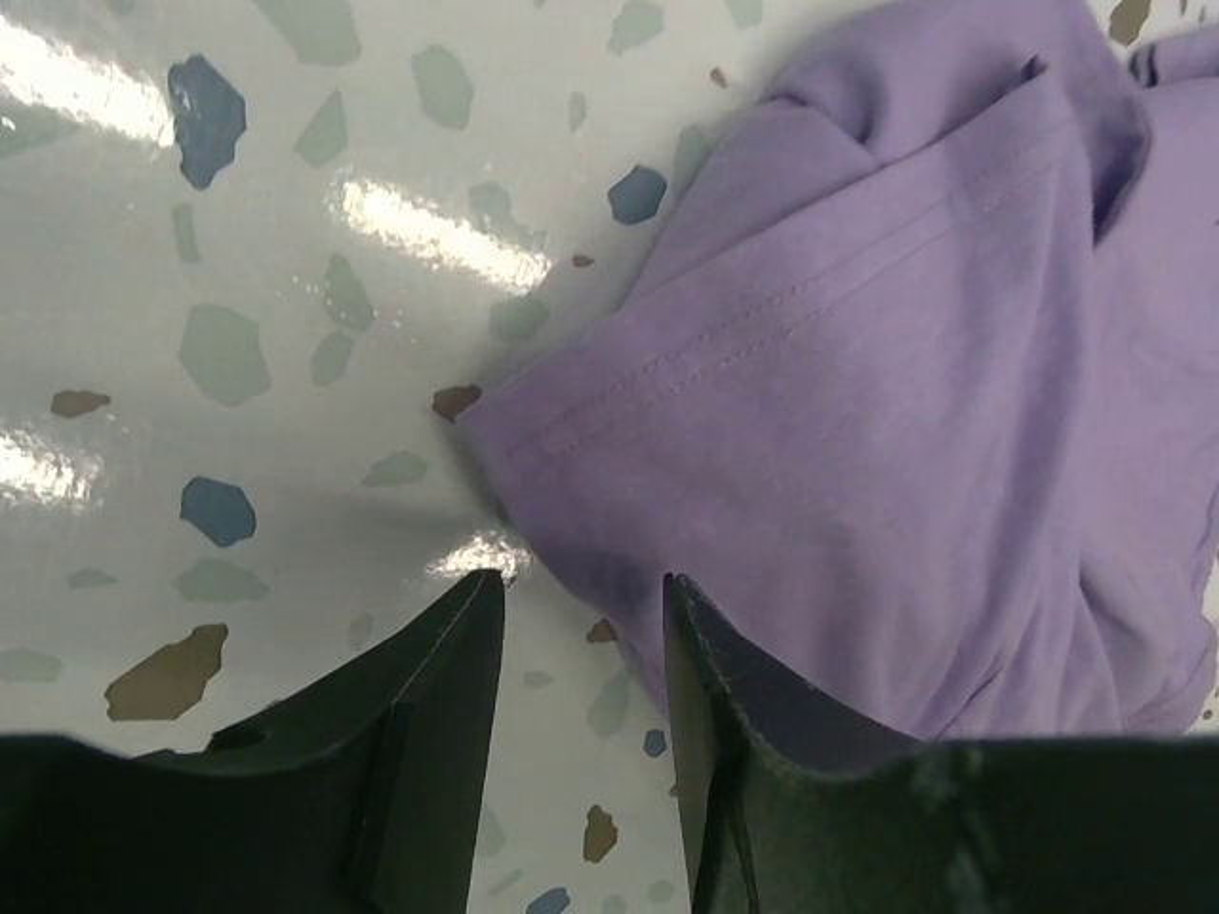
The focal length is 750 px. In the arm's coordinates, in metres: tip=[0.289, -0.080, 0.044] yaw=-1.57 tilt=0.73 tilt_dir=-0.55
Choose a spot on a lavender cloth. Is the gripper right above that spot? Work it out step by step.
Lavender cloth: pixel (896, 398)
Going straight down, the gripper lands at: (551, 559)
Offset right in the image ~ 0.063 m
Offset up in the image ~ 0.037 m
Image right, in the arm's axes = (cos(yaw), sin(yaw)) = (cos(-1.57), sin(-1.57)) = (0.001, -1.000)
Image up, in the arm's axes = (-sin(yaw), cos(yaw)) = (1.000, 0.001)
Move = offset right * image right + offset up * image up = 0.063 * (0.001, -1.000) + 0.037 * (1.000, 0.001) = (0.037, -0.063) m
Goal = tip + move = (0.289, -0.080) + (0.037, -0.063) = (0.326, -0.143) m
Length of the move = sqrt(0.037**2 + (-0.063)**2) = 0.073 m
Lined up (within 0.02 m)? 0.073 >= 0.02, so no
